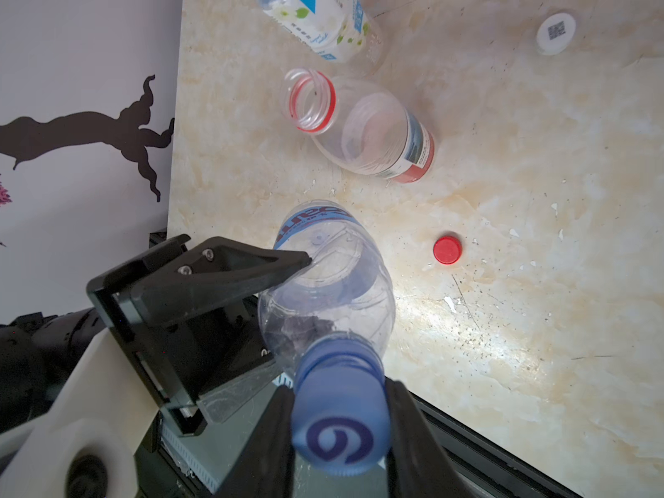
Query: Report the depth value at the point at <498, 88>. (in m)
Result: 0.287 metres from the camera.
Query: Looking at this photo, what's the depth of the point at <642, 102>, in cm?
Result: 23.5 centimetres or so.
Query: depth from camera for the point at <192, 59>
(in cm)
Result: Somewhere near 52.5 centimetres.
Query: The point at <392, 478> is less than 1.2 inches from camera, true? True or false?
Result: false
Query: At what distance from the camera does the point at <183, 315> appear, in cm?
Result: It's about 14.1 centimetres away.
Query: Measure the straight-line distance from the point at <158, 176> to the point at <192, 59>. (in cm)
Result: Looks like 26.2 centimetres.
